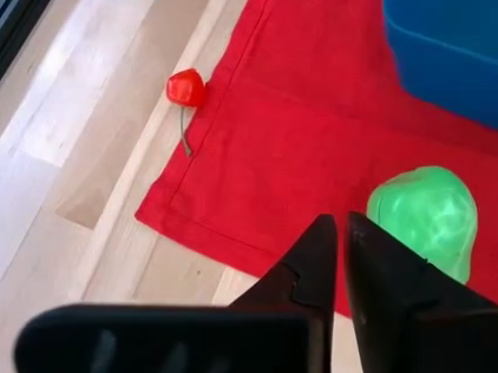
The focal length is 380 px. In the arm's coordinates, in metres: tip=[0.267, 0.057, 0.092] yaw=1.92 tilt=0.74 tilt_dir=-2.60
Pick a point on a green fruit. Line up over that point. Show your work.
Green fruit: at (424, 216)
Where the gripper would land: (346, 272)
Error right in the image ≈ 0.035 m
Error up in the image ≈ 0.018 m
Image right, in the arm's axes = (cos(yaw), sin(yaw)) = (cos(1.92), sin(1.92)) = (-0.342, 0.940)
Image up, in the arm's axes = (-sin(yaw), cos(yaw)) = (-0.940, -0.342)
Move = error right × image right + error up × image up = 0.035 × (-0.342, 0.940) + 0.018 × (-0.940, -0.342) = (-0.029, 0.027) m
Target = tip + move = (0.267, 0.057) + (-0.029, 0.027) = (0.238, 0.084) m
Length of the move = √((-0.029)² + 0.027²) = 0.040 m
Lined up before the move (within 0.02 m)? 0.040 ≥ 0.02, so no
